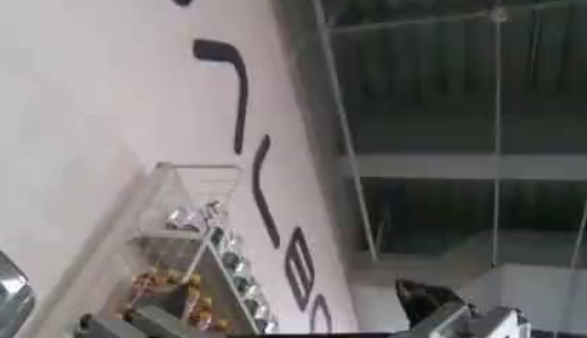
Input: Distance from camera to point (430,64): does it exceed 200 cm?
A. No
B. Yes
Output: A. No
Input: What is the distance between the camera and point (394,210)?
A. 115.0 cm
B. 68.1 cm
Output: A. 115.0 cm
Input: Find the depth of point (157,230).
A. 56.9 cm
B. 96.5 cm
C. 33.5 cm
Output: C. 33.5 cm
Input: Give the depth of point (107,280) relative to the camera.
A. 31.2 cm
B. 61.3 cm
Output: A. 31.2 cm
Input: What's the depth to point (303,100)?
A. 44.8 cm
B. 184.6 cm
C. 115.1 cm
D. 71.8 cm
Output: D. 71.8 cm
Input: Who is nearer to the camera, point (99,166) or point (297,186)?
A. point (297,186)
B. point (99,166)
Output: B. point (99,166)
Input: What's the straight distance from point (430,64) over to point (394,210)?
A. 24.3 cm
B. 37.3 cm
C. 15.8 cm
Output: B. 37.3 cm
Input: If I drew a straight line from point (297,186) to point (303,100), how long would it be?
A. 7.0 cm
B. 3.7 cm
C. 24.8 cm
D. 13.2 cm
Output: D. 13.2 cm
